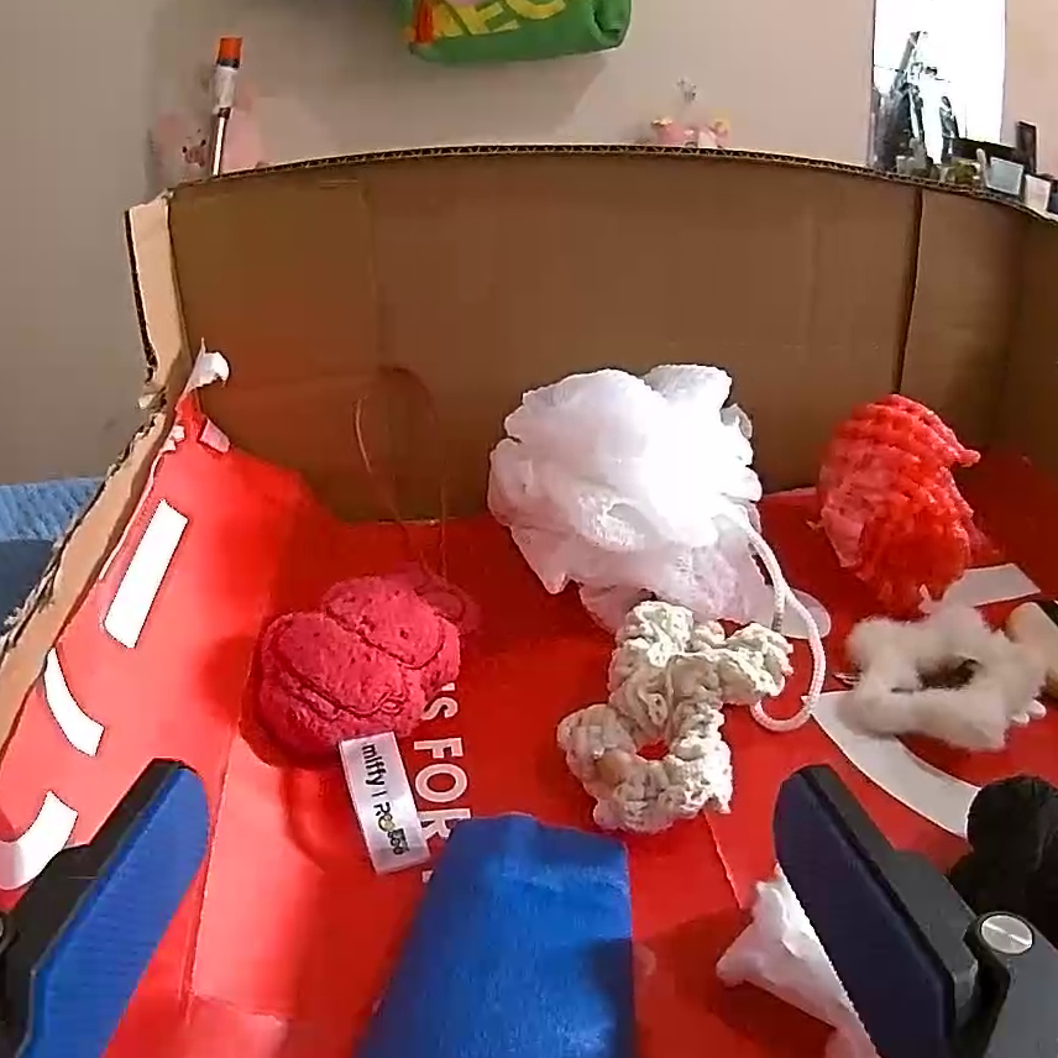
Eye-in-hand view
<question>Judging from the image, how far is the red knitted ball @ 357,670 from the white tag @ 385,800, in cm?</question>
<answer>Roughly 3.2 centimetres.</answer>
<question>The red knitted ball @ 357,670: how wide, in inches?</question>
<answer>Roughly 2.3 inches.</answer>
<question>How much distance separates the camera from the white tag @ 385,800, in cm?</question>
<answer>Roughly 16.4 centimetres.</answer>
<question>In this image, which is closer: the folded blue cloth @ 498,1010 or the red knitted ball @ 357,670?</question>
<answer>The folded blue cloth.</answer>
